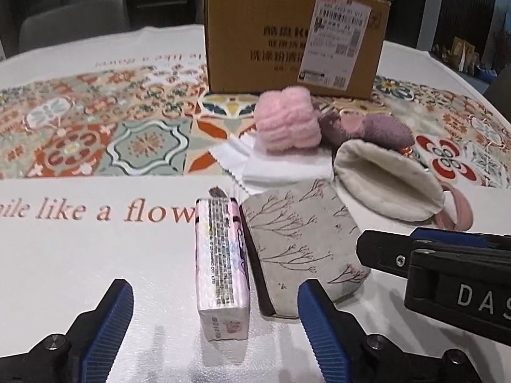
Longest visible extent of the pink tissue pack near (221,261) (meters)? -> 0.084m
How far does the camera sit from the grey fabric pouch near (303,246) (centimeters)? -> 19.4cm
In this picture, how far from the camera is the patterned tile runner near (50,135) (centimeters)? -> 33.2cm
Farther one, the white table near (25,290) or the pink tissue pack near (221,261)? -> the white table
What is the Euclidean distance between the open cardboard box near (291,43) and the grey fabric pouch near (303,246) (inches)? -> 10.1in
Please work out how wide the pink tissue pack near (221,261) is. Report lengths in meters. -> 0.026m
